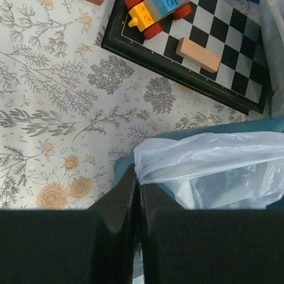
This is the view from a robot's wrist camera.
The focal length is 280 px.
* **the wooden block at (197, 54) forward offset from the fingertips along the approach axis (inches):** 11
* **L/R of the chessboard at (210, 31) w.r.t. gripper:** right
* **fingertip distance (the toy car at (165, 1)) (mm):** 274
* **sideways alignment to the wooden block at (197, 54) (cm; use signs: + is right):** 9
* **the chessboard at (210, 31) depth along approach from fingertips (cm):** 35
